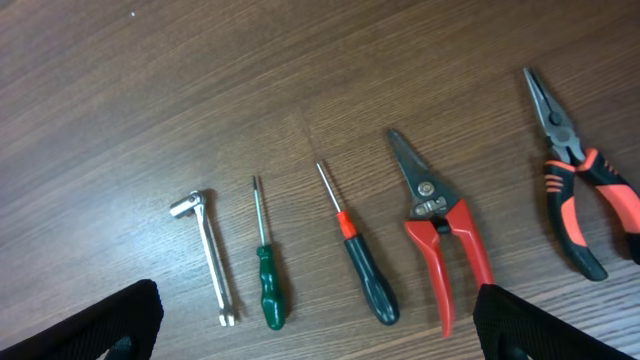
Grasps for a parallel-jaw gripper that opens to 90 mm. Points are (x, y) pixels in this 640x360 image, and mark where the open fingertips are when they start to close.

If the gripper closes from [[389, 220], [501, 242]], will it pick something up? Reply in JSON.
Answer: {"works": true}

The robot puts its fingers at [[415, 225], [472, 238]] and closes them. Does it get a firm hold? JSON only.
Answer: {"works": false, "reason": "too_narrow"}

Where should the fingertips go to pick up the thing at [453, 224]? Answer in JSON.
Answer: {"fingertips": [[394, 237], [482, 210]]}

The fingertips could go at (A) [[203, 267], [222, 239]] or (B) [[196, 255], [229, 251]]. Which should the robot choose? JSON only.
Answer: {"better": "B", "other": "slips"}

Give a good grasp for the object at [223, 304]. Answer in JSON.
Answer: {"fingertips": [[201, 261], [227, 254]]}

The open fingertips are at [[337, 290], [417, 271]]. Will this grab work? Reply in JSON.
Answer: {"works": true}

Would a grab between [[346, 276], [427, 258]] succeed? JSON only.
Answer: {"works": false, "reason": "blocked"}

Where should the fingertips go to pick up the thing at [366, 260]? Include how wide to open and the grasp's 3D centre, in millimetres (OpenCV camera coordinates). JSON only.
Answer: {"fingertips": [[345, 273], [388, 254]], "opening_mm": 40, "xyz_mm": [43, 72, 276]}

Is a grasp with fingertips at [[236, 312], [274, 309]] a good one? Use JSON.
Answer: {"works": false, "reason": "finger_hits_object"}

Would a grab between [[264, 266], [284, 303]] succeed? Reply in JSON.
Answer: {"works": false, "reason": "too_narrow"}

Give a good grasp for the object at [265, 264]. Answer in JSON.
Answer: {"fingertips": [[255, 287], [293, 281]]}

